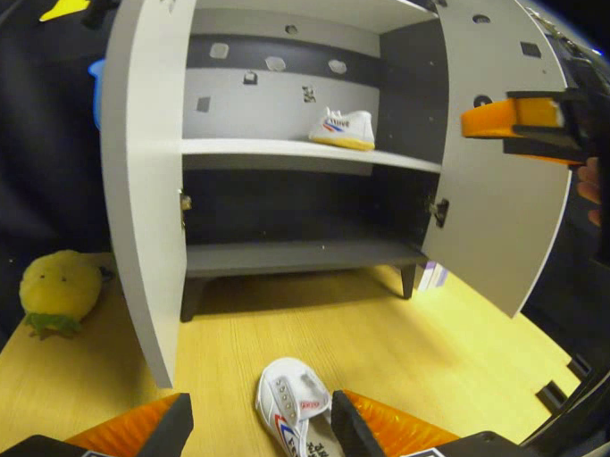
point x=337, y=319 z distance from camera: 0.497 meters.
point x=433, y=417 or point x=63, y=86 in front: Point x=433, y=417.
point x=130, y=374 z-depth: 0.295 meters.
